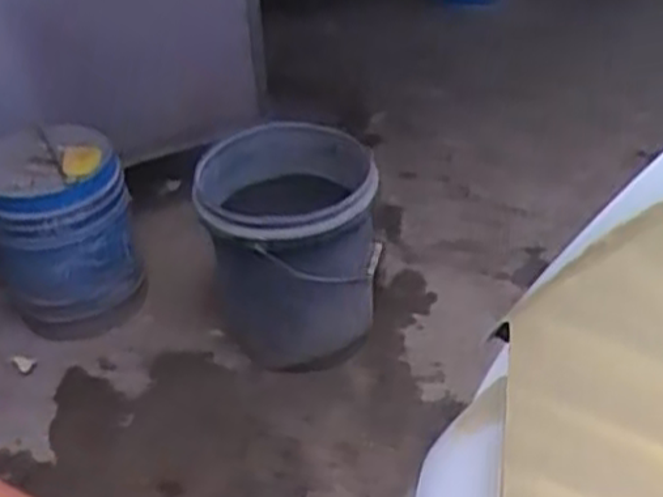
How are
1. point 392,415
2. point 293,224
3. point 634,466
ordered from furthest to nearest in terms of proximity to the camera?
point 392,415 → point 293,224 → point 634,466

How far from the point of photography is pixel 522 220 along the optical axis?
1.56m

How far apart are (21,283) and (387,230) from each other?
644 mm

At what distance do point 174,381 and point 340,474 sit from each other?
0.33 metres

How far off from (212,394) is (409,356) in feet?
1.10

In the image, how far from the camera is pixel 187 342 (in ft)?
5.11

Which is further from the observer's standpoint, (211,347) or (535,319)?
(211,347)

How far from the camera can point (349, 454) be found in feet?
4.58

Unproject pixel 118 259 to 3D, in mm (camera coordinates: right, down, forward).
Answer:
(-369, 19, 1563)

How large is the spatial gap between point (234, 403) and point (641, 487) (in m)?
1.07

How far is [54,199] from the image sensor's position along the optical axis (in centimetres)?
147.7

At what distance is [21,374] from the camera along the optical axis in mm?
1627

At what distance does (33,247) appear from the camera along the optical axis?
1505mm

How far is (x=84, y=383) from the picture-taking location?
1594 mm

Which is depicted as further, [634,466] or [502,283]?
[502,283]

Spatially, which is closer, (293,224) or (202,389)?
(293,224)

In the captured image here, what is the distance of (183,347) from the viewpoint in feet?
5.09

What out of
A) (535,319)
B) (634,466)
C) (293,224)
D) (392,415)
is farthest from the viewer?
(392,415)

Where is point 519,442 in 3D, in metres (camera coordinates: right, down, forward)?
(0.106, 0.110, 0.516)

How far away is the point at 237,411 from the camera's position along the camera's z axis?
1.46 meters

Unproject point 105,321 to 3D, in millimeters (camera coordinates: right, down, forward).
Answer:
(-392, 126, 1563)

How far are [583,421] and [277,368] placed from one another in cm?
104.9

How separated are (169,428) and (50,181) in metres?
0.46
